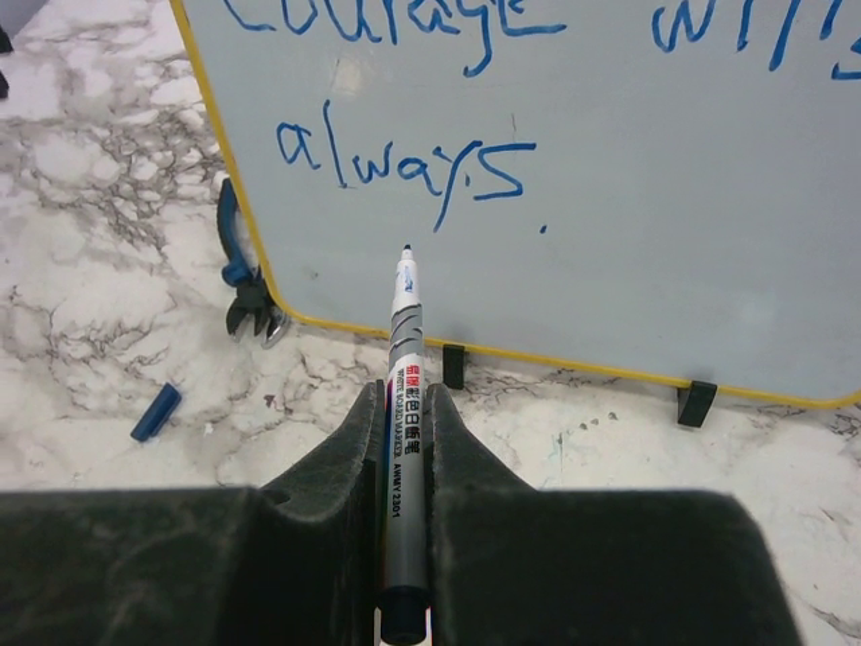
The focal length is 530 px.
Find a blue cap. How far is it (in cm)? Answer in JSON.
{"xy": [156, 416], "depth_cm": 35.9}
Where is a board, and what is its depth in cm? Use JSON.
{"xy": [616, 182], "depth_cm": 23.0}
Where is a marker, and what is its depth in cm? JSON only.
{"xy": [405, 598], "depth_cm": 8.7}
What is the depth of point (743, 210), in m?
0.223
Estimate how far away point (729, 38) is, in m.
0.183
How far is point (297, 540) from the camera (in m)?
0.047
